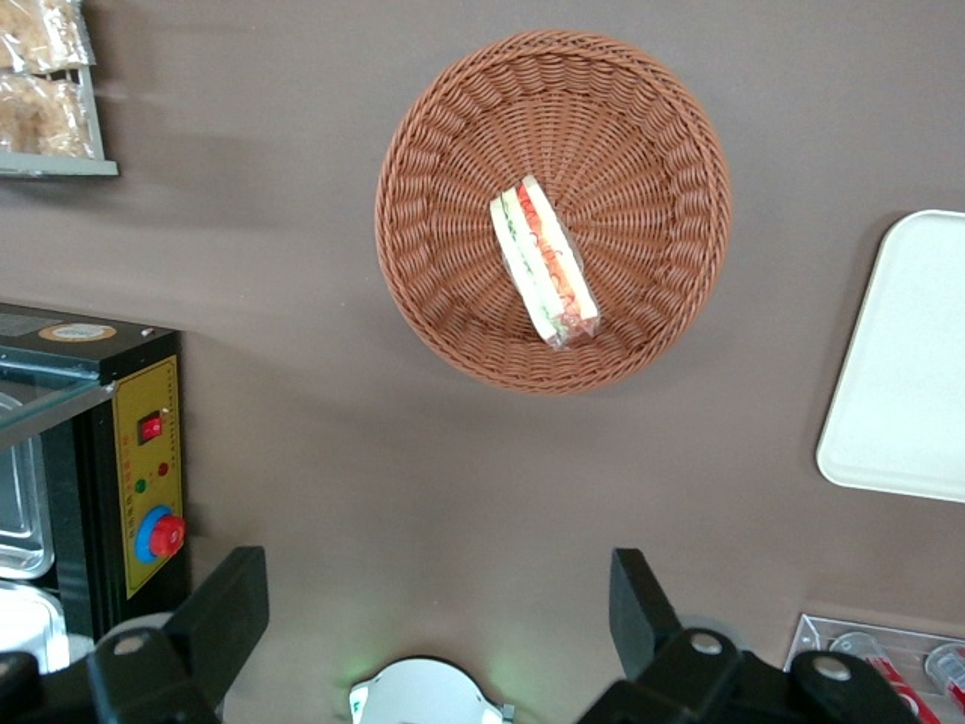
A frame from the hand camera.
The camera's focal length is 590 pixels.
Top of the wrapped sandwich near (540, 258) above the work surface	12.2 centimetres.
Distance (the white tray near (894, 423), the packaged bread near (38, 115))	83.4 centimetres.
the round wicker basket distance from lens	50.5 centimetres.
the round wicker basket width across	29.2 centimetres.
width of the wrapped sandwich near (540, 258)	5.2 centimetres.
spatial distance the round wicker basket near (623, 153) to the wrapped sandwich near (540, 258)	13.3 centimetres.
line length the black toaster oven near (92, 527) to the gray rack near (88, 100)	38.2 centimetres.
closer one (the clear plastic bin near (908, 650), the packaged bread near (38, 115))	The packaged bread.
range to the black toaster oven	52.6 centimetres.
